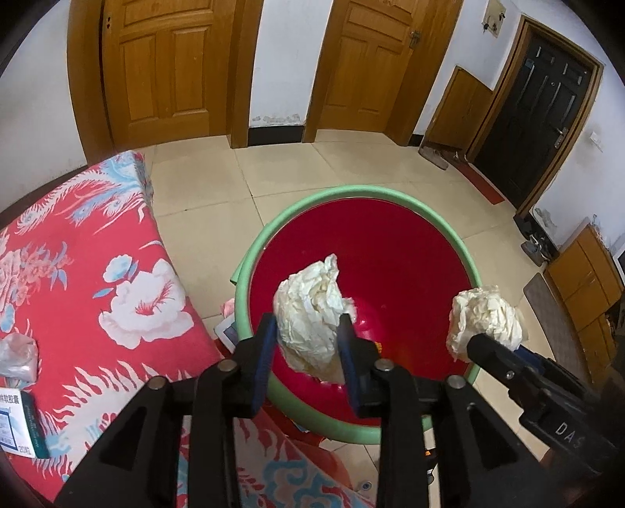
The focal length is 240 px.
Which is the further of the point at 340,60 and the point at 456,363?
the point at 340,60

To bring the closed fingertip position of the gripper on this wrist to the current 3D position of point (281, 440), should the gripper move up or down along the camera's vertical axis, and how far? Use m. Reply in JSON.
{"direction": "down", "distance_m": 0.057}

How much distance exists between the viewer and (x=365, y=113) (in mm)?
1615

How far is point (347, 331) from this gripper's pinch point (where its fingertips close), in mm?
34

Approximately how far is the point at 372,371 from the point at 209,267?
812mm

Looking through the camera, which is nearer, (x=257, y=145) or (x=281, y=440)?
(x=281, y=440)

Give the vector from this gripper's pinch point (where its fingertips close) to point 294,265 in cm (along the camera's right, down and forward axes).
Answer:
(-1.8, -2.6, 15.9)

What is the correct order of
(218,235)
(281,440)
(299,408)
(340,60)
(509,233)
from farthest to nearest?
(509,233), (340,60), (218,235), (299,408), (281,440)

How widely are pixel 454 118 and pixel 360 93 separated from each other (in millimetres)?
960

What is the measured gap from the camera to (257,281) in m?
0.210

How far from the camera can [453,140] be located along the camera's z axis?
1853 mm

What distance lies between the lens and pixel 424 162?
65.38 inches

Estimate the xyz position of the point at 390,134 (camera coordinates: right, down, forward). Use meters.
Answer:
(0.687, -1.059, 1.781)

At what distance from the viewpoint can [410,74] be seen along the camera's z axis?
52.55 inches

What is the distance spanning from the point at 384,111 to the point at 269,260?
6.484 feet

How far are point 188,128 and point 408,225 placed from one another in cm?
148.9

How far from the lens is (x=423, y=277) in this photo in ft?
0.944

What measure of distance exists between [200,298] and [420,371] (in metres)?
0.681

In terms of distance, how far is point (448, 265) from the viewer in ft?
0.804

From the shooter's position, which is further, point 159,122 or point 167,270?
point 159,122

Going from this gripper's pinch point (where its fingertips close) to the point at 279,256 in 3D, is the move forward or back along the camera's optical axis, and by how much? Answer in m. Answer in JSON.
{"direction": "forward", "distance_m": 0.117}

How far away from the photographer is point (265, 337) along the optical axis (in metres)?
0.097

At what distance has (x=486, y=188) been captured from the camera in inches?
67.83

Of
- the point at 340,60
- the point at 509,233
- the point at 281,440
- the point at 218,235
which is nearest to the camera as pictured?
the point at 281,440

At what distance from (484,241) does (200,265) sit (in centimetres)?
153.5

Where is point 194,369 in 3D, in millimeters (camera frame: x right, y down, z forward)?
(-61, 59, 108)

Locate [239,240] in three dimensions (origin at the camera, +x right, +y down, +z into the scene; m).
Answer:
(-0.267, -0.067, 0.884)
